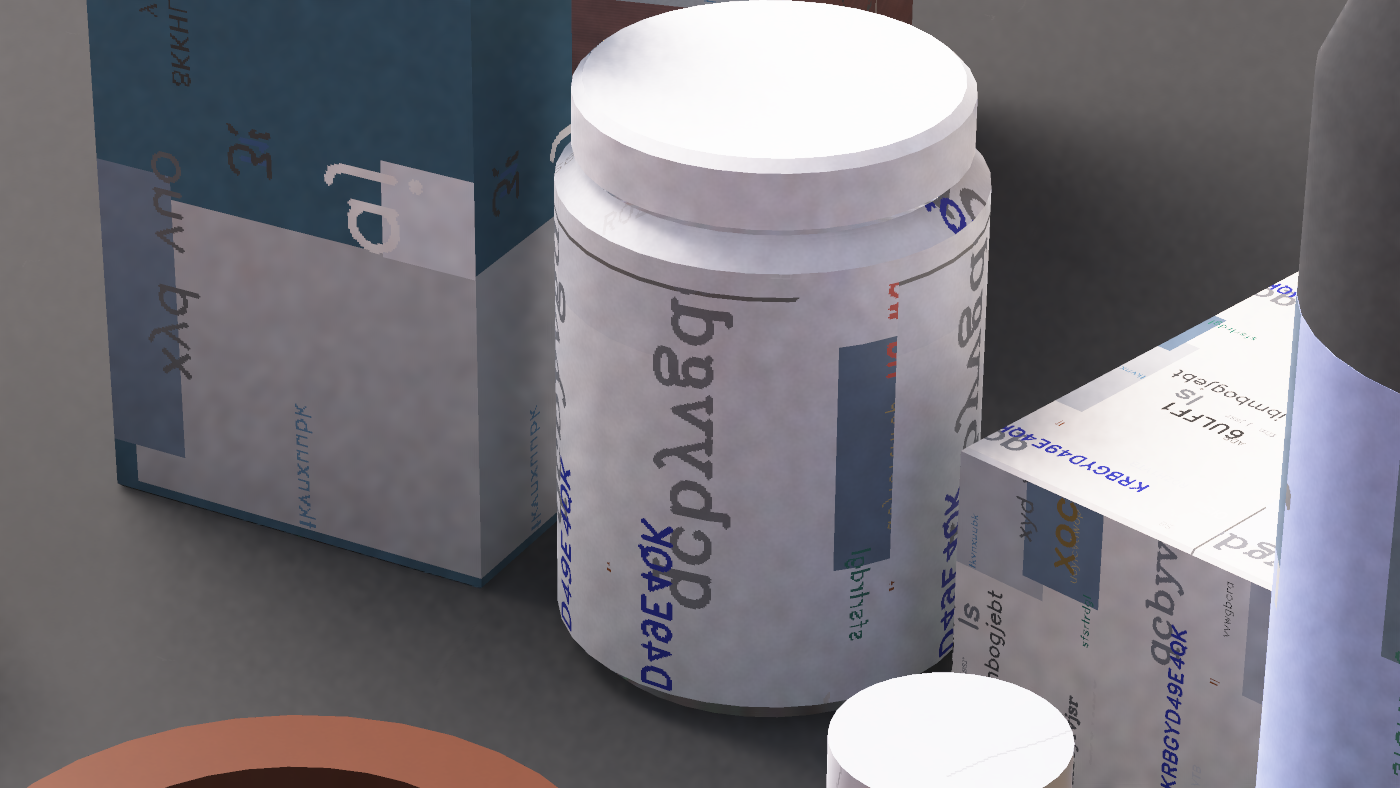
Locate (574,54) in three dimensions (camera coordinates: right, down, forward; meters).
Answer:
(-0.026, -0.071, 0.909)

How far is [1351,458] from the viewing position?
0.624 meters

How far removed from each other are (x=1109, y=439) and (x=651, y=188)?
9.4 centimetres

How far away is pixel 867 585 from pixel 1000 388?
14.0 cm

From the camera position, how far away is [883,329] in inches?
30.50

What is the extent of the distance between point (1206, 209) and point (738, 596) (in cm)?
25.2

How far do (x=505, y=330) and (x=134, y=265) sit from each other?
0.261ft

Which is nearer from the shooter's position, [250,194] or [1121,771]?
[1121,771]

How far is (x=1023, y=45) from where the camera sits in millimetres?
1090

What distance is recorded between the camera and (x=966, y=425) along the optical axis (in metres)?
0.804

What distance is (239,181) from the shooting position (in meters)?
0.839

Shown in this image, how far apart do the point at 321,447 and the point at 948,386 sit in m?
0.137

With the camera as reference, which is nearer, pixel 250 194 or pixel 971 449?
pixel 971 449

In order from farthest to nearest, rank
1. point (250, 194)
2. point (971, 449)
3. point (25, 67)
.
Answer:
point (25, 67), point (250, 194), point (971, 449)

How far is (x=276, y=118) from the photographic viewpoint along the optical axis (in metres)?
0.828

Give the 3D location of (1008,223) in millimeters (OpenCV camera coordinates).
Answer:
(71, -39, 1000)

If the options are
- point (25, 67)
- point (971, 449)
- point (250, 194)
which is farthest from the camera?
point (25, 67)

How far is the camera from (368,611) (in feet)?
2.779

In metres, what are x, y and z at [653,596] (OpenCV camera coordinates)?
(-0.009, 0.037, 0.802)

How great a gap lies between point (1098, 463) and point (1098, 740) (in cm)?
5.0

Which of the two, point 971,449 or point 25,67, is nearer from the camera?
point 971,449

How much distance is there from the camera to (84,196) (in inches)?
39.73

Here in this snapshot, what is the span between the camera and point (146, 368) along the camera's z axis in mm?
872
